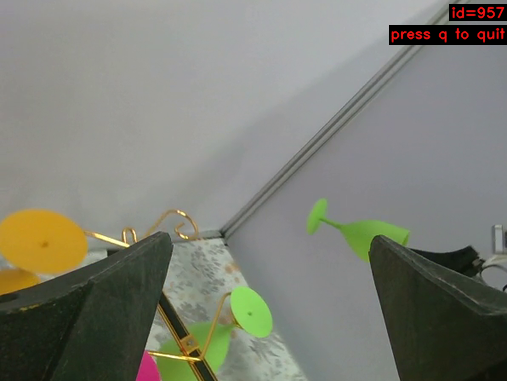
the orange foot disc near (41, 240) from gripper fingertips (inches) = 11
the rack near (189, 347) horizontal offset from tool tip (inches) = left by 3
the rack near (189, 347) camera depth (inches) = 14
